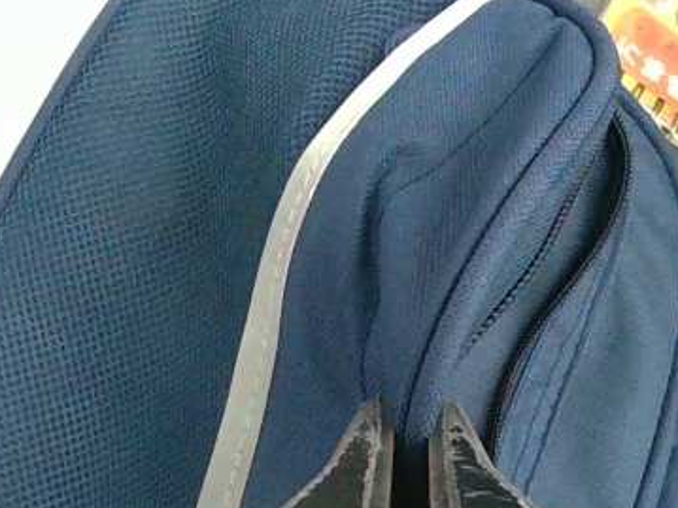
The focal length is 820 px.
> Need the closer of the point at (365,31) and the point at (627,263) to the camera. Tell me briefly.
The point at (365,31) sits closer.
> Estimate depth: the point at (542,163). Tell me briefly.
About 15.0 cm from the camera.
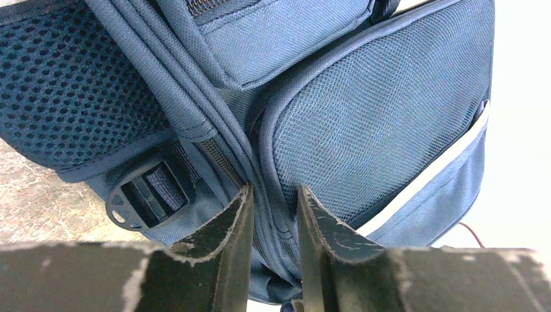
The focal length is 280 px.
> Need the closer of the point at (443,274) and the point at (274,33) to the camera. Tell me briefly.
The point at (443,274) sits closer.
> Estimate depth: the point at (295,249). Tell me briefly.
About 16.2 cm from the camera.
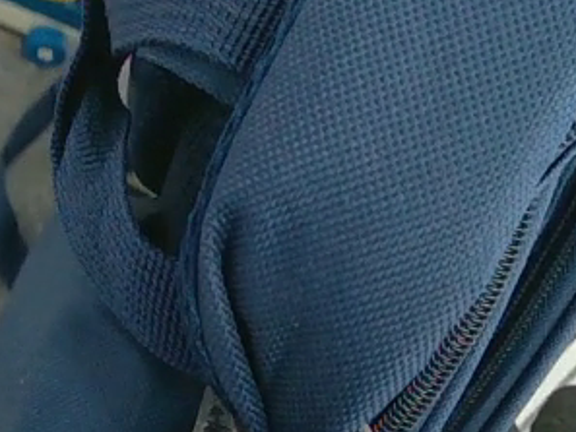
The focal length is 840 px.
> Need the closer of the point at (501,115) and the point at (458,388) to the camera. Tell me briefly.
The point at (501,115) sits closer.
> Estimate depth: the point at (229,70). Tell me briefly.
About 11.7 cm from the camera.
